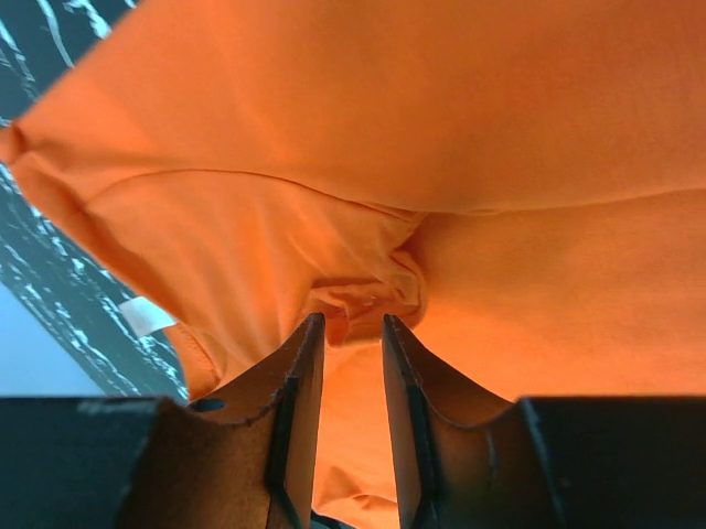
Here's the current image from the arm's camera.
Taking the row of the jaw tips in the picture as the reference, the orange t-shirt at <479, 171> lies above it.
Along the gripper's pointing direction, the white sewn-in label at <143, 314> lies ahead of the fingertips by 3 inches.
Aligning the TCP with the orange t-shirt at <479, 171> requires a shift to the right.
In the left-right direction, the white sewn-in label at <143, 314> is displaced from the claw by 5 inches to the left.
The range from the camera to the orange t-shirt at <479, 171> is 5 inches.
